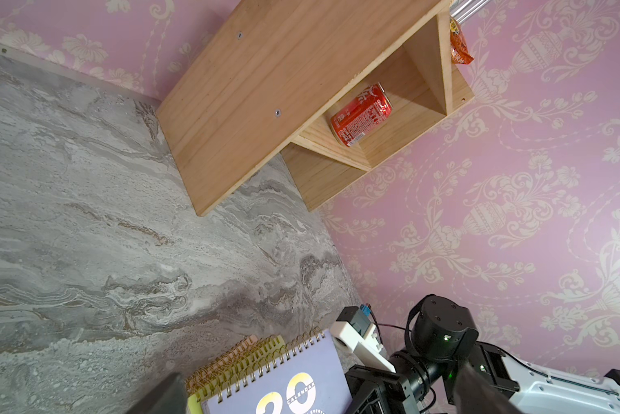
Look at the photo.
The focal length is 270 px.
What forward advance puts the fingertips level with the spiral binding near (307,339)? That'd be 17.2 cm.
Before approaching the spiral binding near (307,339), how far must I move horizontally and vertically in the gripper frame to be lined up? To line the gripper up with the spiral binding near (307,339) in its own frame, it should move 1.8 cm left and 17.0 cm down.
